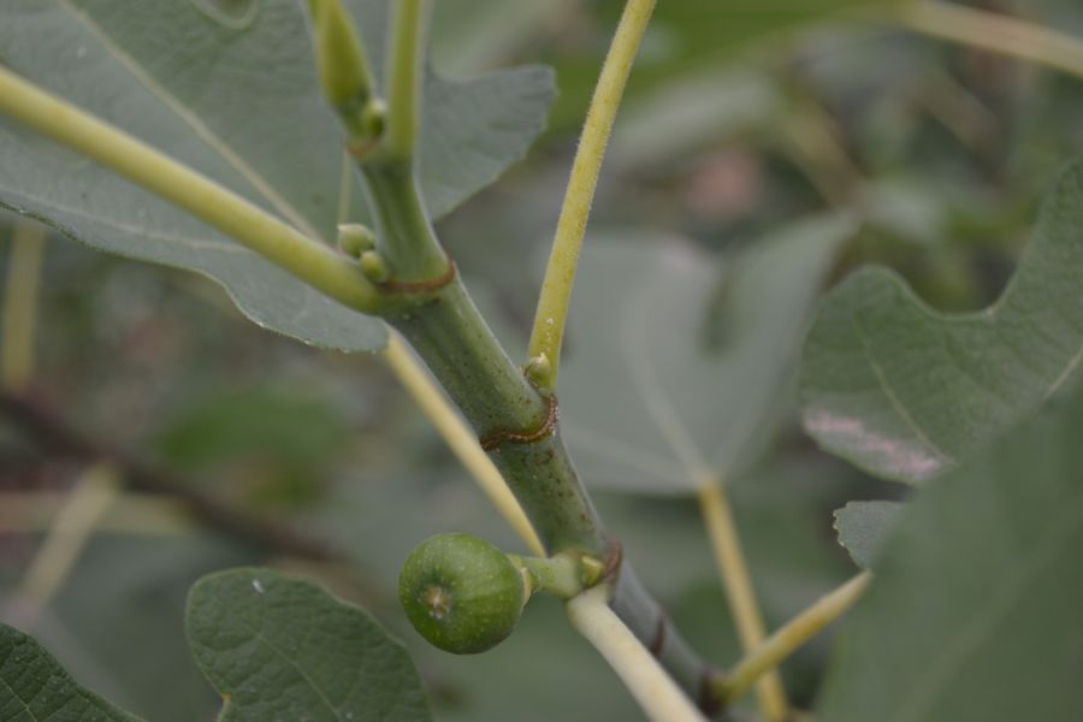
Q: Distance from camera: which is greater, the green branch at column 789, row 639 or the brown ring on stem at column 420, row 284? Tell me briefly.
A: It would be the green branch.
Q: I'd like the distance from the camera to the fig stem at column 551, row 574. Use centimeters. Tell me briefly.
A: Estimated at 28.4 centimetres.
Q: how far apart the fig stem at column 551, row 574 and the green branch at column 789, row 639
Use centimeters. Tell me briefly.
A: My estimate is 5.7 centimetres.
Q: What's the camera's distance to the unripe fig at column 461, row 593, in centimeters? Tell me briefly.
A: About 26.7 centimetres from the camera.
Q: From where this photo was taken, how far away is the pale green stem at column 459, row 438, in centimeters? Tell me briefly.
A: Depth: 35.2 centimetres.
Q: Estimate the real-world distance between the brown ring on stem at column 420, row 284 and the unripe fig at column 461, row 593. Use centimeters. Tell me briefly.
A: 4.7 centimetres
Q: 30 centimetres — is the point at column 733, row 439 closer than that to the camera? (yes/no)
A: no
